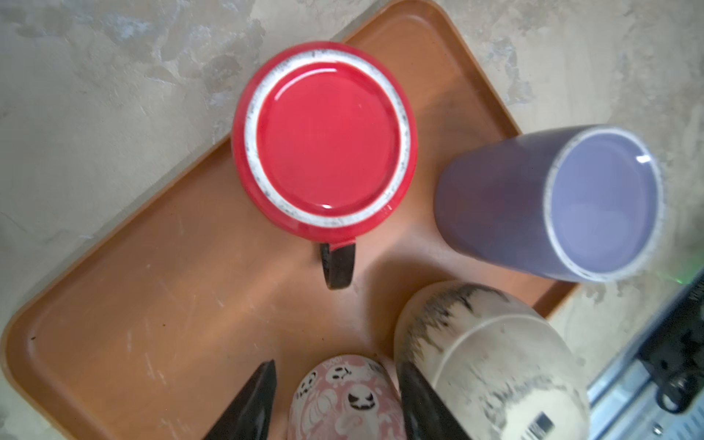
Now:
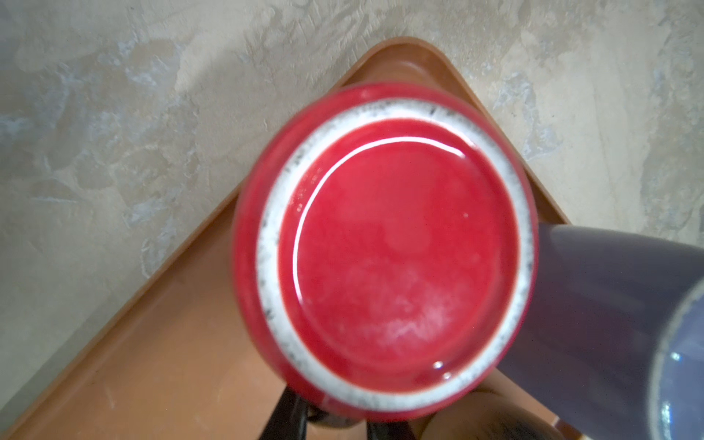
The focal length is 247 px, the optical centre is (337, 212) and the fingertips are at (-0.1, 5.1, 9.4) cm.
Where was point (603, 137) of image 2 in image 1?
[571, 99]
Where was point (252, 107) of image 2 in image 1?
[302, 36]
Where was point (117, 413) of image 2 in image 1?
[185, 239]
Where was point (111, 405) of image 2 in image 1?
[181, 232]
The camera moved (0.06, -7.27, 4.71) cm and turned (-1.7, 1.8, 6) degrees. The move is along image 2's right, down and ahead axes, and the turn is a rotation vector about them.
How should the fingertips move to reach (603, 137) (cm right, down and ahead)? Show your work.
Match in image 1: (571, 99)
Lens distortion: small
With the camera's turn undone = (571, 99) rotated by (1.7, -1.8, -6) degrees = (547, 70)
Shift in y = 70 - 137 = -67 px
Pixels from centre = 70 - 212 = -142 px
Depth = (focal length * move down - pixels from centre * move ahead) / shift = (247 * (-7.27) - (-142) * 4.71) / (-67) = (-1795.69 - (-668.82)) / (-67) = -1126.87 / (-67) = 16.8 cm
Right of the camera ≈ 18.2 cm
Down from the camera ≈ -4.8 cm
Offset = (right, down, depth) - fingertips = (18.2, -4.8, 16.8) - (-0.1, 5.1, 9.4) = (18.3, -9.9, 7.4) cm
Would the fingertips close on that exact spot? no
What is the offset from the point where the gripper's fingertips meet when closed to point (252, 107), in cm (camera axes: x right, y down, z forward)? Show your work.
Match in image 1: (302, 36)
Lens distortion: small, but non-square pixels can throw off triangulation
Depth ≈ 13.5 cm
Right of the camera ≈ -4.6 cm
Down from the camera ≈ -5.4 cm
Offset = (right, down, depth) - fingertips = (-4.6, -5.4, 13.5) - (-0.1, 5.1, 9.4) = (-4.5, -10.5, 4.1) cm
Would the fingertips close on that exact spot? no
